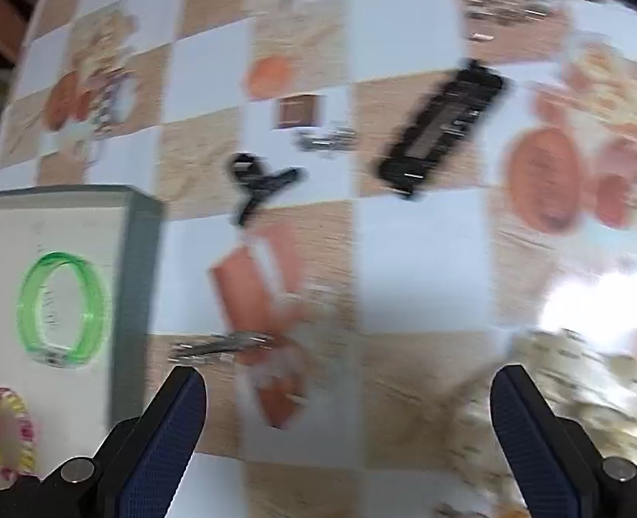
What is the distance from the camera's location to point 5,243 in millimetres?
324

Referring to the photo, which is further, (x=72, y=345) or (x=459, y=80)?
(x=72, y=345)

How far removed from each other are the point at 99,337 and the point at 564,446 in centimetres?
27.0

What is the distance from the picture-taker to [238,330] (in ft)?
0.818

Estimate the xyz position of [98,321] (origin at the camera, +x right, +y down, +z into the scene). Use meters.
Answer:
(-0.137, 0.039, 0.271)

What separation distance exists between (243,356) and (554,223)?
0.171 metres

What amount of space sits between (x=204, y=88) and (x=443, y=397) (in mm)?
229

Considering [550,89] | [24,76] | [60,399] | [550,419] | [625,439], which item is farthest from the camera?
[24,76]

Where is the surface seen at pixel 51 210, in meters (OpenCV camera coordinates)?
(-0.197, -0.034, 0.309)

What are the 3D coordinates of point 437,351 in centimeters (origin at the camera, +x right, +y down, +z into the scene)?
(5.5, 4.3, 21.3)

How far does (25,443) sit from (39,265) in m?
0.134

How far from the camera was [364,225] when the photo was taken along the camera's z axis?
0.771ft

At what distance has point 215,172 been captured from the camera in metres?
0.270

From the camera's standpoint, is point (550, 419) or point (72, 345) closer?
point (550, 419)

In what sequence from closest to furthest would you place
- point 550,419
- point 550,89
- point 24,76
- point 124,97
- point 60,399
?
point 550,419 < point 550,89 < point 60,399 < point 124,97 < point 24,76

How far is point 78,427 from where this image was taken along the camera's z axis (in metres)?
0.272

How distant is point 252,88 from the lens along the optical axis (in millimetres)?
271

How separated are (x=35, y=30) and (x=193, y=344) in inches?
14.50

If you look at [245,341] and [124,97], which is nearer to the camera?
[245,341]

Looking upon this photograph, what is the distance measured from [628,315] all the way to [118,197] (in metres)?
0.281

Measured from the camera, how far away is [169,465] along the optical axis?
0.091 m

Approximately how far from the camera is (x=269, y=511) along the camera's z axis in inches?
8.99

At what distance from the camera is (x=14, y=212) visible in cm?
32.6
